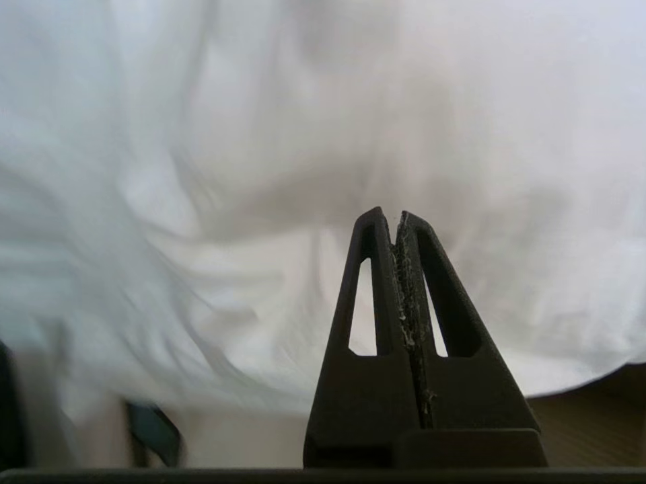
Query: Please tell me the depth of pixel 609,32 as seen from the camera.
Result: about 14.1 cm
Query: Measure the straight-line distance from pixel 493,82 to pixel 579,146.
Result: about 4.5 cm
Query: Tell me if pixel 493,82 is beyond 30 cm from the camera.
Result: no
